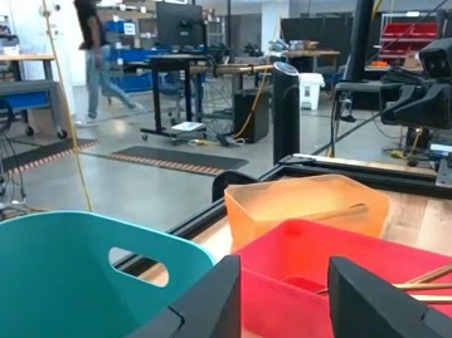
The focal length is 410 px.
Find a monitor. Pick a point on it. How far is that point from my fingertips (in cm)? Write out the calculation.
Where the fingertips would meet: pixel (287, 272), depth ≈ 11.0 cm
Monitor: pixel (179, 16), depth ≈ 461.8 cm
Ahead = object depth - fingertip depth = 461.8 - 11.0 = 450.8 cm
Right of the fingertips ≈ -80.3 cm
Down from the fingertips ≈ -211.7 cm
Straight-line distance = sqrt(ahead^2 + right^2 + down^2) = sqrt(450.8^2 + (-80.3)^2 + (-211.7)^2) = 504.5 cm
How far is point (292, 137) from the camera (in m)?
2.141
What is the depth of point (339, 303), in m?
0.093
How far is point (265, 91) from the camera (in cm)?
499.5
